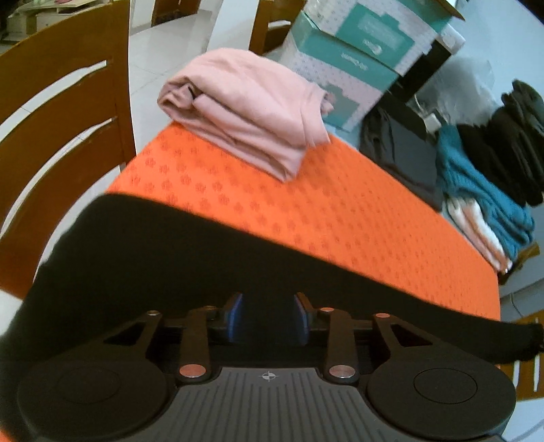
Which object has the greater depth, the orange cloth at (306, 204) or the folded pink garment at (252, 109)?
The orange cloth.
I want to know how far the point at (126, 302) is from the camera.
6.9 in.
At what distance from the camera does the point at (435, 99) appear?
25.8 in.
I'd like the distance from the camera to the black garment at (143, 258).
7.7 in.
